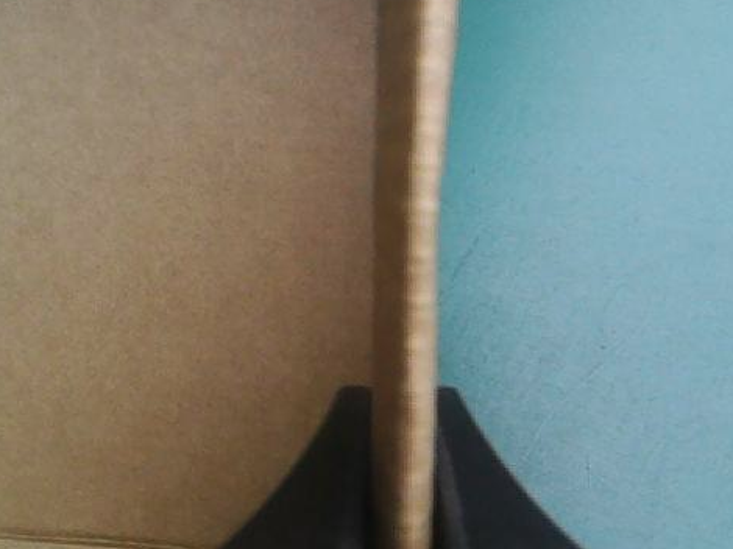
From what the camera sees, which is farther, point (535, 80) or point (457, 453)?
point (535, 80)

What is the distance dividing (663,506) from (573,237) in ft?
0.435

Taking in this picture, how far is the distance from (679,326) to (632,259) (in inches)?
1.55

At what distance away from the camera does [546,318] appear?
1.246 feet

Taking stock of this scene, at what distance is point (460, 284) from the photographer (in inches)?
15.25

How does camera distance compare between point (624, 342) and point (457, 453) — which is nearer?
point (457, 453)

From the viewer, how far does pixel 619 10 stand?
432mm

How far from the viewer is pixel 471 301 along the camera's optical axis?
0.384 metres

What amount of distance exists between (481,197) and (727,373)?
0.146 meters

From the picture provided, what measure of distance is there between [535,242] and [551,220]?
0.049 feet

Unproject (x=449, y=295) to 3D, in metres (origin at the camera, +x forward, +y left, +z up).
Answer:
(0.386, -0.042, -0.011)

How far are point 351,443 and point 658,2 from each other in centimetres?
41.4

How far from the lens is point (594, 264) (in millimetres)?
387

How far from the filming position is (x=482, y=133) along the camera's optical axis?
41.2 centimetres

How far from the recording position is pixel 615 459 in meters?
0.358

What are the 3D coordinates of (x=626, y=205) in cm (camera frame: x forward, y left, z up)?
(39.6, -13.5, 3.6)

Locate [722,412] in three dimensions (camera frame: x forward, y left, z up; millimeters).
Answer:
(361, -166, -64)

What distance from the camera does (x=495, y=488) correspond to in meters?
0.089

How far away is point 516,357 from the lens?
375 millimetres

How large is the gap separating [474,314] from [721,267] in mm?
126

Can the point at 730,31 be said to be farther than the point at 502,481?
Yes
